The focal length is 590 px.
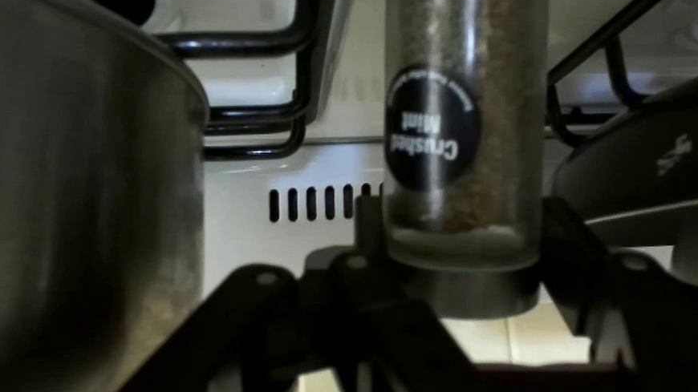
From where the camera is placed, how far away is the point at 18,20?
10.4 centimetres

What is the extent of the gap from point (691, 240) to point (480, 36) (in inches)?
4.91

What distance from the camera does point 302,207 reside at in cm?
34.4

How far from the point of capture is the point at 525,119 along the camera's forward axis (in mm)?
136

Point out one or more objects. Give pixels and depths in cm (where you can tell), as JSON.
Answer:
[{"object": "silvery steel kettle", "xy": [16, 178], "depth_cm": 10.6}, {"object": "black-labelled clear glass jar", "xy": [465, 105]}]

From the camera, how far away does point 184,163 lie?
151mm

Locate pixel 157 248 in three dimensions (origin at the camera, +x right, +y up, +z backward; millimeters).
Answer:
(-44, -12, -138)

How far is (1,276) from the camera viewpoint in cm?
10.4

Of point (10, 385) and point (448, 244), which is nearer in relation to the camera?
point (10, 385)

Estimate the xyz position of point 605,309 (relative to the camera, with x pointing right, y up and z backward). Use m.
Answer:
(0.050, -0.022, -0.116)

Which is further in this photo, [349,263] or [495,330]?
[495,330]

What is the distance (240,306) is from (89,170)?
43mm

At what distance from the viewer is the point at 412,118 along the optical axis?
13.8cm

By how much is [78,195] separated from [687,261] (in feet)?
0.634

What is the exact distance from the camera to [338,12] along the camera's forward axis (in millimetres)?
192

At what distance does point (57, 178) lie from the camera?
0.370ft

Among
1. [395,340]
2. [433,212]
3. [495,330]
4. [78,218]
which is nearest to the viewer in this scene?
[395,340]

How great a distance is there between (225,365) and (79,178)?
51 millimetres
